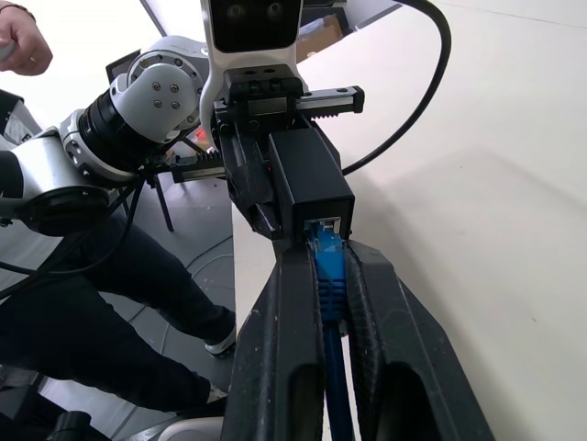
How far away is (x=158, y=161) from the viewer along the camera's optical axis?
0.273m

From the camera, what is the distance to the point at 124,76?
23.8 centimetres

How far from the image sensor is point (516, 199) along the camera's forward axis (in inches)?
9.53

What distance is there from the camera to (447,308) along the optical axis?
8.26 inches

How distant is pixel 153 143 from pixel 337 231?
19.3 cm

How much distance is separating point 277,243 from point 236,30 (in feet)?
0.309

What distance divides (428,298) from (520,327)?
0.049 m

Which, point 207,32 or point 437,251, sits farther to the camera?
point 437,251

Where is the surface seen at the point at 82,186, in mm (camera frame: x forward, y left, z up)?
(267, 153, 25)

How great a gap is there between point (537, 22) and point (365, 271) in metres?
0.462

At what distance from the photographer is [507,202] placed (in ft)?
0.798

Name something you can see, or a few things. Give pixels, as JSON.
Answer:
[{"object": "blue cable", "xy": [327, 266]}]

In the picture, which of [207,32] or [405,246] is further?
[405,246]

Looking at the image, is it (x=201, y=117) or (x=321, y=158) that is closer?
(x=321, y=158)

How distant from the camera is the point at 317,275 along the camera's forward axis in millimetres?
83

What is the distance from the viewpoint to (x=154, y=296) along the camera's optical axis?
81.2cm

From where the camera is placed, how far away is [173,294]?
2.757 feet

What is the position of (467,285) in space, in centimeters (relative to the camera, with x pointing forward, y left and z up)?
(21.5, -10.7, -3.9)
